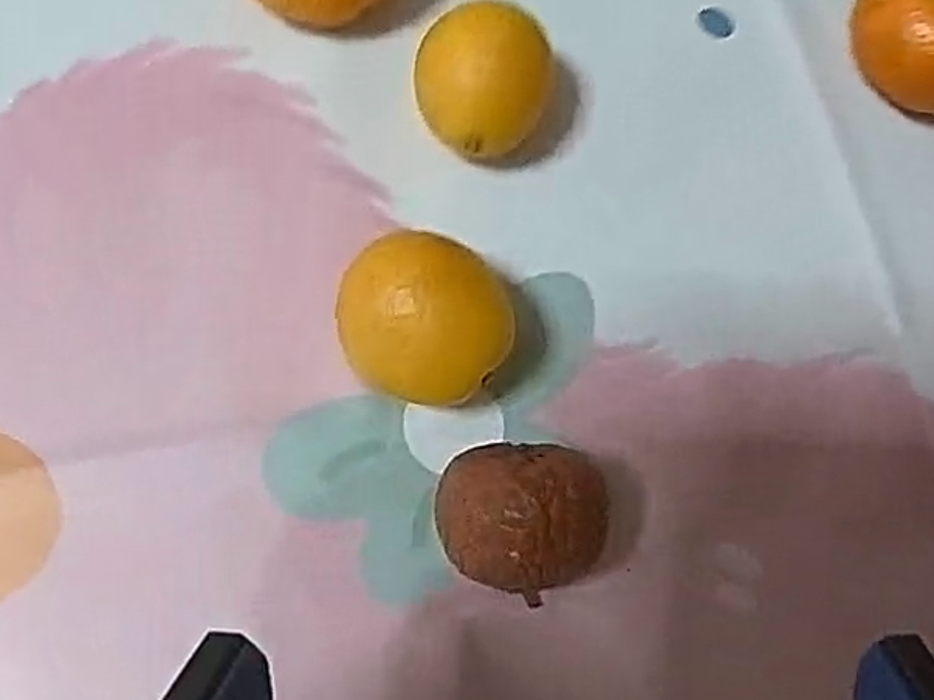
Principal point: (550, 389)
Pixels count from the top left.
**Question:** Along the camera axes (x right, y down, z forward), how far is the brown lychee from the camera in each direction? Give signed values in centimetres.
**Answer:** [-0.5, 2.0, 17.1]

